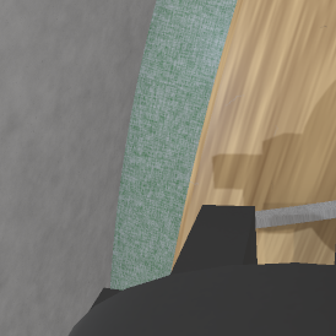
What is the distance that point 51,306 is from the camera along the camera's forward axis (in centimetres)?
90.6

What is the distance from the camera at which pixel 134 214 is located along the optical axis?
1230mm

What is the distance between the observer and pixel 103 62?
2.696 feet

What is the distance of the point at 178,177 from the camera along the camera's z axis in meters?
1.131

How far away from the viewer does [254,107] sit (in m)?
0.105

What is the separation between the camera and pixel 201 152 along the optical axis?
0.116m

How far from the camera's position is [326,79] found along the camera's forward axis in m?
0.096

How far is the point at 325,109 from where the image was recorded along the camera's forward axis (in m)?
0.099
